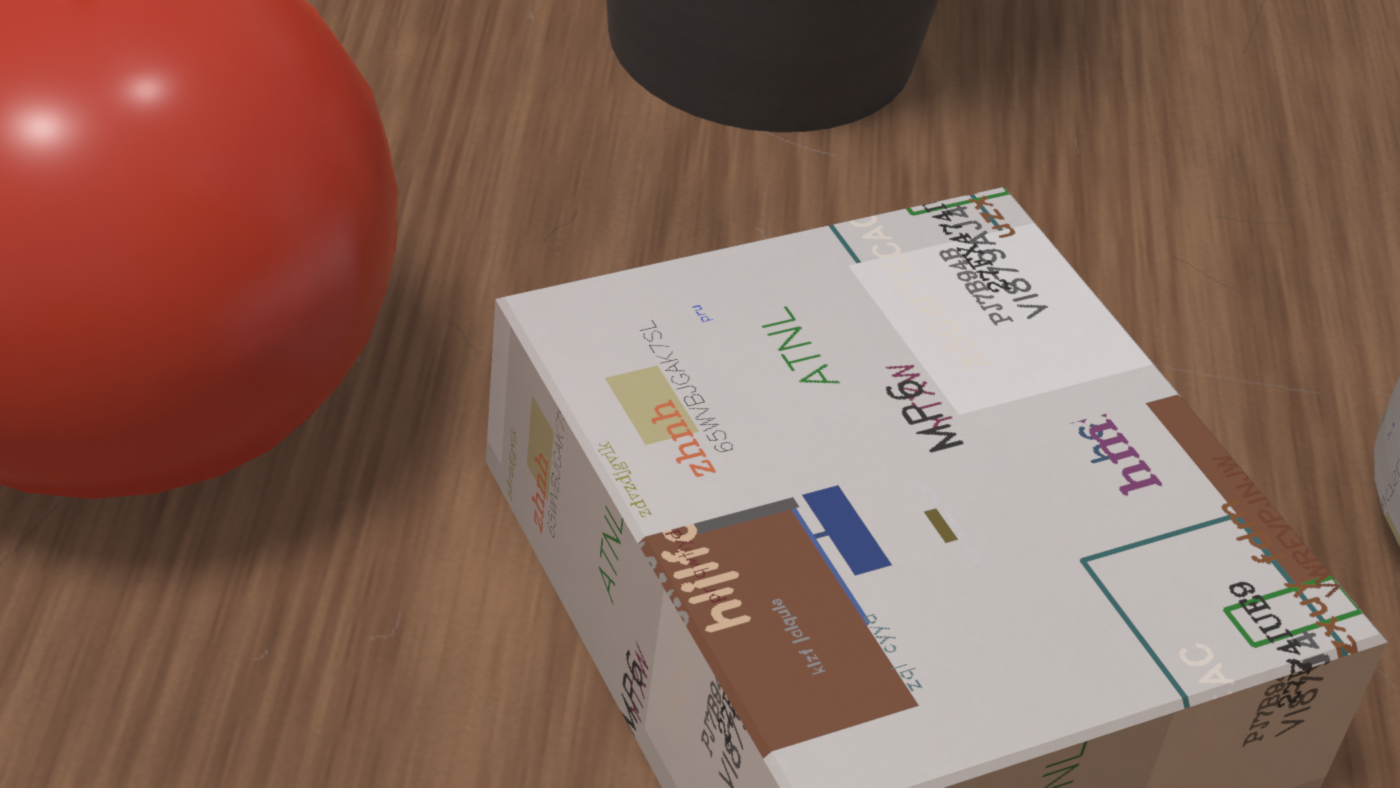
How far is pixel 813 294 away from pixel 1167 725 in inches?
2.77

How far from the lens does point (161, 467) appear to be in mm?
263

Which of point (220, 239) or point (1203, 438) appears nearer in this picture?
point (220, 239)

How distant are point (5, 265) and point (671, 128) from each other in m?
0.131

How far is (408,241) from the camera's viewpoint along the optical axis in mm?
328

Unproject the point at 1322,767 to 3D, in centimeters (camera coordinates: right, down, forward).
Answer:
(7.1, 4.2, 26.7)

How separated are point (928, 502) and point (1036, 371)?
2.7cm

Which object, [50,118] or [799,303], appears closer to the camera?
[50,118]

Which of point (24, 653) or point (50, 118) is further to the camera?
point (24, 653)

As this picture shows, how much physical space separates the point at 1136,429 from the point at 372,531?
0.093m

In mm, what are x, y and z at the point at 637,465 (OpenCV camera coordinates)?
(-7, 8, 259)

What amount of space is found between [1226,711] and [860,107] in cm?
13.8

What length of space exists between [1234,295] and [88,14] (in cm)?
16.9

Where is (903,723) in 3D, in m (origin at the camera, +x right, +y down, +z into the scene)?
(0.020, 0.033, 0.237)

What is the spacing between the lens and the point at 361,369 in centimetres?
30.8

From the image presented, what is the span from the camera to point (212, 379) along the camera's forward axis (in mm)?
256

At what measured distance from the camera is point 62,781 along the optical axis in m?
0.256

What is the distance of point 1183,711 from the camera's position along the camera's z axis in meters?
0.243

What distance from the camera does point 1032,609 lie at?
25.0cm

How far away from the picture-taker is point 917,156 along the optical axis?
355 millimetres

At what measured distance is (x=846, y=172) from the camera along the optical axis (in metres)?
0.350
